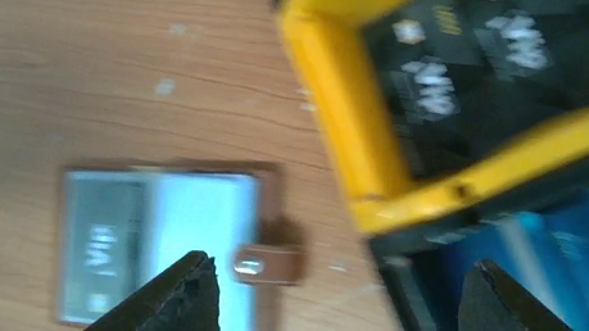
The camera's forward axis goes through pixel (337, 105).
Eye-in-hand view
### Provide the 3D position vector of the dark VIP card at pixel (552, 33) in the camera's frame, axes x right, y down, z forward, in mm.
104, -35, 242

